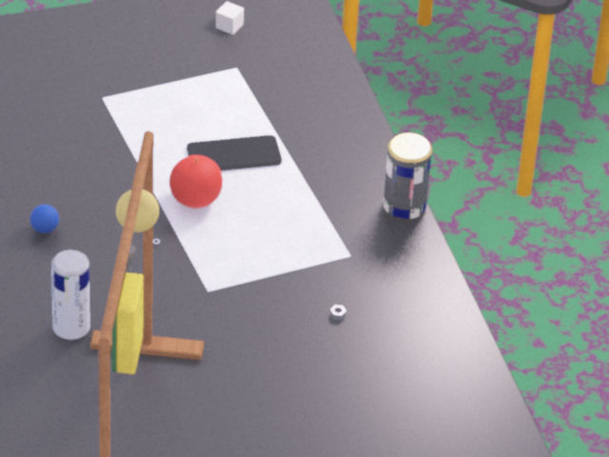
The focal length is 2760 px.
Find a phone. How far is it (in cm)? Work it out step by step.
Pixel: (239, 151)
Edges: (204, 156), (279, 149)
Size in the image = sqrt((279 - 204)^2 + (156 - 149)^2) = 75 px
True size: about 11.7 cm
Depth = focal length * true size / size in the image = 2760 * 11.7 / 75 = 430.6 cm
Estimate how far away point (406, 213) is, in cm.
417.2
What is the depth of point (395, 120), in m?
5.344
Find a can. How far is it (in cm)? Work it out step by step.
Pixel: (407, 176)
Edges: (404, 218), (411, 133)
Size in the image = sqrt((411 - 404)^2 + (218 - 133)^2) = 85 px
True size: about 13.1 cm
Depth = focal length * true size / size in the image = 2760 * 13.1 / 85 = 425.4 cm
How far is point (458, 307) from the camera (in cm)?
404.9
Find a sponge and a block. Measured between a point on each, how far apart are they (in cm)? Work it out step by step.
Sponge: at (127, 325), depth: about 346.5 cm
Block: at (229, 18), depth: about 448.3 cm
Gap in the image plane: about 47.3 cm
Depth gap = 448.3 - 346.5 = 101.8 cm
Distance = sqrt(gap in the image plane^2 + depth gap^2) = sqrt(47.3^2 + 101.8^2) = 112.3 cm
